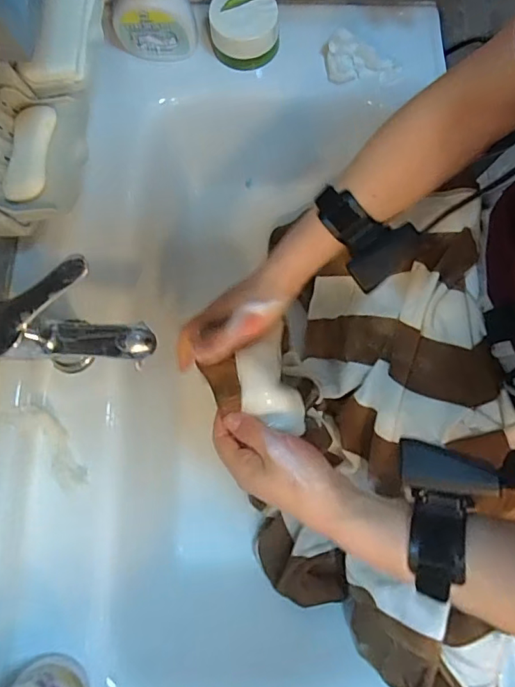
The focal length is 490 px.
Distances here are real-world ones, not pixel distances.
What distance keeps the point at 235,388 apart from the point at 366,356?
18.7 centimetres

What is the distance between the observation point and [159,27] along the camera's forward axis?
515mm

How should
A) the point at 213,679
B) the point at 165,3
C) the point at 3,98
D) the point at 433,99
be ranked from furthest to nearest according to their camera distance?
1. the point at 213,679
2. the point at 165,3
3. the point at 3,98
4. the point at 433,99

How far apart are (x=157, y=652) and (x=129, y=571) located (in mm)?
82

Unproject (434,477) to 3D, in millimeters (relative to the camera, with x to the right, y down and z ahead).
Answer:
(131, 90, 387)

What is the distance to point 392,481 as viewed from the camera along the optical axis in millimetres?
567

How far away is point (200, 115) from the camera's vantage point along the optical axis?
609mm

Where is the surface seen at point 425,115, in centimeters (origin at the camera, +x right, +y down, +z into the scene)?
(13.4, -18.2, 35.3)

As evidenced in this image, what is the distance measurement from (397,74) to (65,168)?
16.36 inches

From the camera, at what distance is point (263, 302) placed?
0.430 m

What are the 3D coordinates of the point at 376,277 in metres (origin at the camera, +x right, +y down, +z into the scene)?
(0.108, -0.064, 0.434)

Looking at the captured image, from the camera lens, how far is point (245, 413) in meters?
0.438

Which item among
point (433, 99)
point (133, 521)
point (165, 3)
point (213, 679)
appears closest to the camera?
point (433, 99)

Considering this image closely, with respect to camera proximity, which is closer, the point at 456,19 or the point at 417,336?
the point at 417,336

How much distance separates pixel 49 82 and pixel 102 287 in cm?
21.9

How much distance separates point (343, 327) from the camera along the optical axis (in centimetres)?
60.5

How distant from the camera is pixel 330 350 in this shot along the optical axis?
25.14 inches

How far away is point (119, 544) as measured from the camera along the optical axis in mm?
623

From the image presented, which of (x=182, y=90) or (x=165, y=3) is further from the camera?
(x=182, y=90)

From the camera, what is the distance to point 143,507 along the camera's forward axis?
25.70 inches

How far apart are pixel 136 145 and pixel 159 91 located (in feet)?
0.260

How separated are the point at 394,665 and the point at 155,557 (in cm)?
27.0
